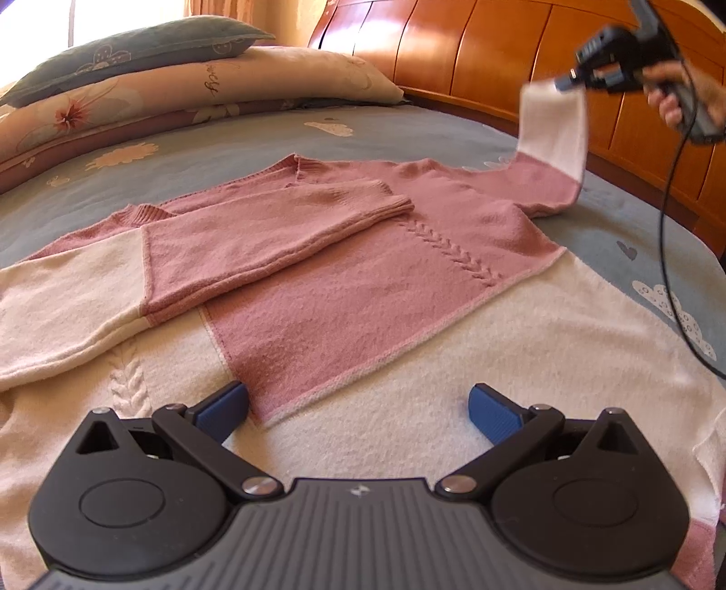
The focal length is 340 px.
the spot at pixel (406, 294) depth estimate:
20.1 cm.
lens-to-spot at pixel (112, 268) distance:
19.0 cm.
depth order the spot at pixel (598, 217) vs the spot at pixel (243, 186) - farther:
The spot at pixel (598, 217).
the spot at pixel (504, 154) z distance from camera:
56.6 cm.
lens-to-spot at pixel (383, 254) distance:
23.1 cm.
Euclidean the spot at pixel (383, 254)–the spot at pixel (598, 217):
35.5 cm.
